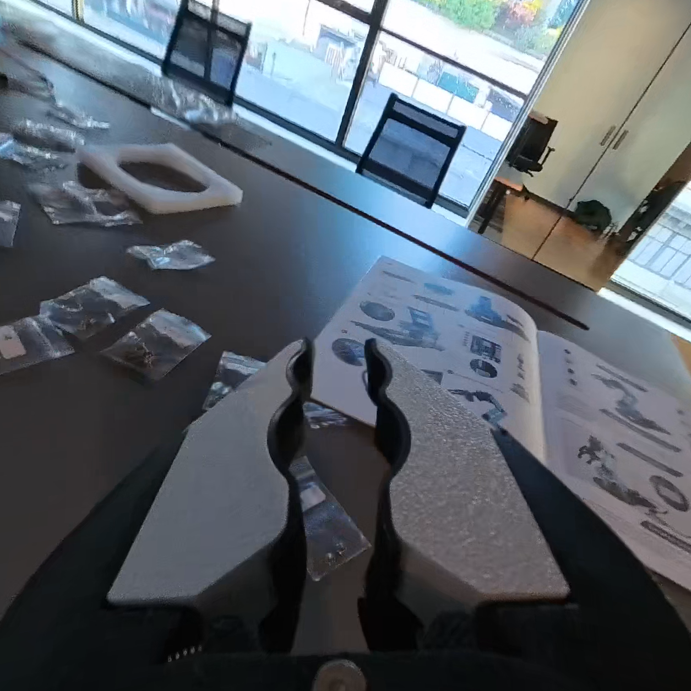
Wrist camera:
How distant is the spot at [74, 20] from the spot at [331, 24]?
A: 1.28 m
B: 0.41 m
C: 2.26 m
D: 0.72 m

C

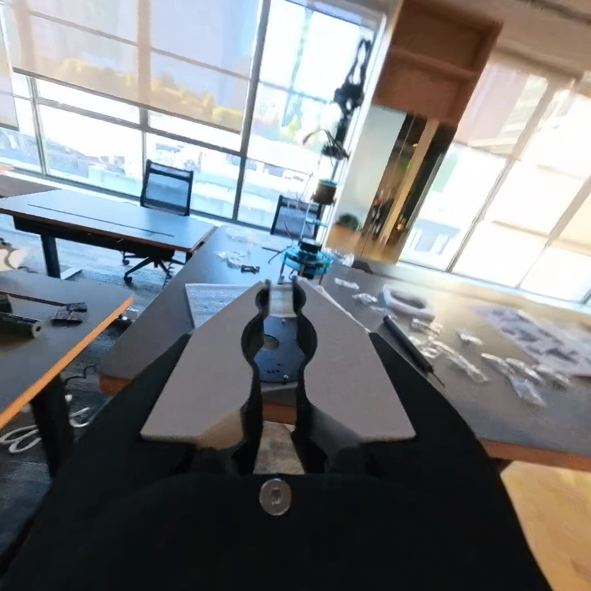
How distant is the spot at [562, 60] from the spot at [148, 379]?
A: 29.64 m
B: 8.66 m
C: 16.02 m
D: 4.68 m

D

